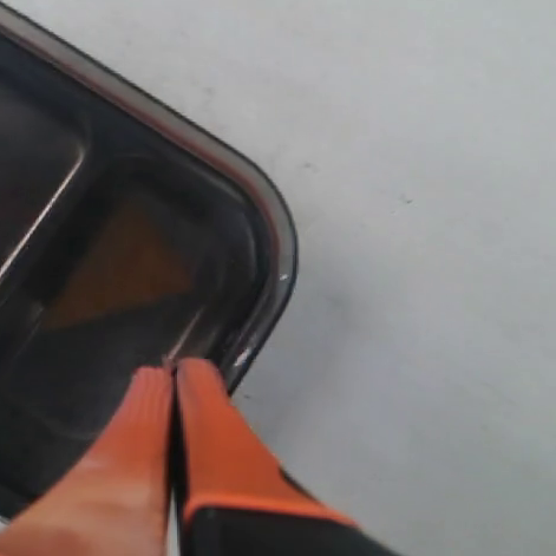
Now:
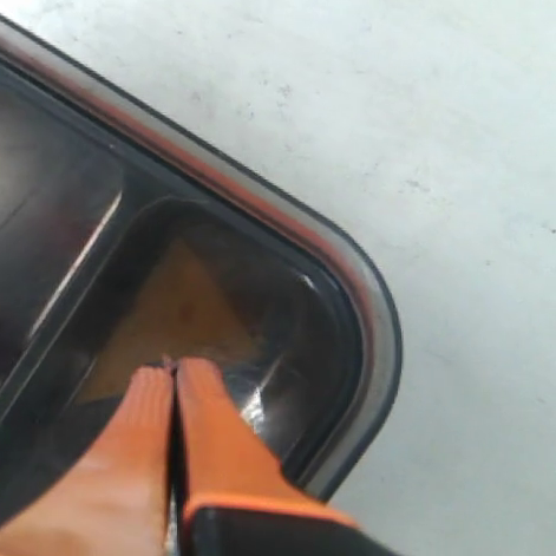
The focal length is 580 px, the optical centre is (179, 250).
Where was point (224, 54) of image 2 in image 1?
[163, 60]
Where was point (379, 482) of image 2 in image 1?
[282, 403]
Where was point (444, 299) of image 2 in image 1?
[329, 254]
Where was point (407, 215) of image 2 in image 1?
[302, 189]
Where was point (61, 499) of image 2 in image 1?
on the gripper
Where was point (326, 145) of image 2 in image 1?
[241, 134]
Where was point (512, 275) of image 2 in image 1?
[378, 235]
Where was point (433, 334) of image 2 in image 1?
[322, 282]
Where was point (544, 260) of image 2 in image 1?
[400, 223]
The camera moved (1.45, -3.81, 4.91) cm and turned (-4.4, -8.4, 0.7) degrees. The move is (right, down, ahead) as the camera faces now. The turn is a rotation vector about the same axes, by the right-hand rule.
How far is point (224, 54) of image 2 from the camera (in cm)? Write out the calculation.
Match in image 1: (163, 60)
Lens distortion: small
Without the rotation = (163, 60) rotated by (4.4, 8.4, -0.7) degrees = (246, 7)
Parallax in y = 7 - 54 = -47 px
Pixels from centre = 7 - 250 = -243 px
Depth = (focal length * move down - pixels from centre * move ahead) / parallax = (580 * (-3.81) - (-243) * 4.91) / (-47) = (-2209.8 - (-1193.13)) / (-47) = -1016.67 / (-47) = 21.6 cm
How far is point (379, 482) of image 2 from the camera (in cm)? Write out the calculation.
Match in image 1: (282, 403)
Lens distortion: small
Without the rotation = (282, 403) rotated by (4.4, 8.4, -0.7) degrees = (372, 359)
Parallax in y = 359 - 482 = -123 px
Pixels from centre = 359 - 250 = 109 px
Depth = (focal length * move down - pixels from centre * move ahead) / parallax = (580 * (-3.81) - 109 * 4.91) / (-123) = (-2209.8 - 535.19) / (-123) = -2744.99 / (-123) = 22.3 cm
